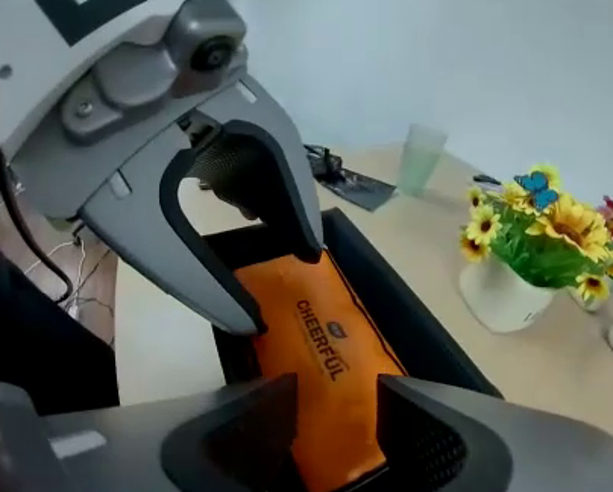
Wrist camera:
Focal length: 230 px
**Question:** How much distance separates the camera from the pack at <319, 368> (centimetres)?
**Answer:** 11.5

**Question:** Is the spot at <272, 439> at less than 4 cm from the camera?
**Answer:** No

**Question:** Need depth of the spot at <261, 146> from the camera. (Unit: centimetres)
**Answer:** 11.2

**Question:** Tell me the distance from the viewpoint to the spot at <550, 228>. (Unit: centimetres)
**Answer:** 13.4

**Question:** So how far away from us is the spot at <474, 289> in this picture (centimetres)?
**Answer:** 23.0

